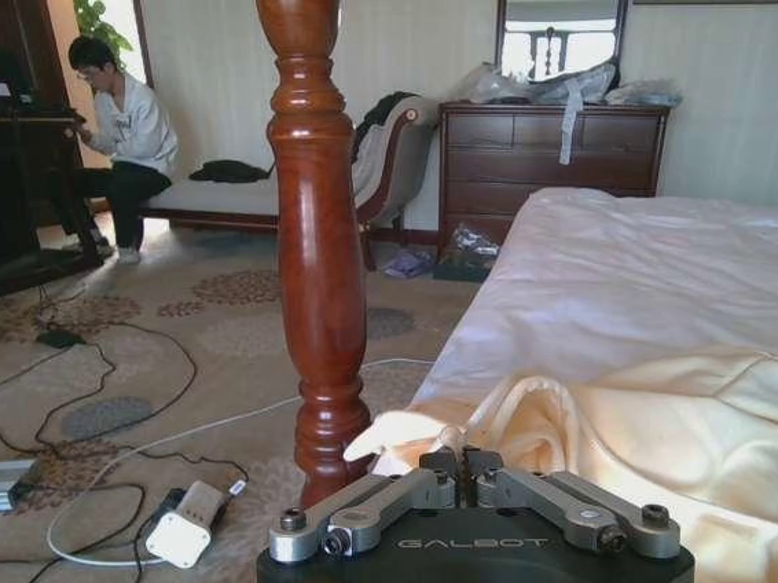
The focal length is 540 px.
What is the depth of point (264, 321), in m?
2.308
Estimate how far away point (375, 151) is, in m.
2.844
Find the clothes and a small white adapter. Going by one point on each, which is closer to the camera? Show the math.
Clothes: pixel (643, 440), depth ≈ 26.9 cm
Small white adapter: pixel (187, 523), depth ≈ 104.3 cm
Depths: 26.9 < 104.3
Closer: clothes
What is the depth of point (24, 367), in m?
1.855
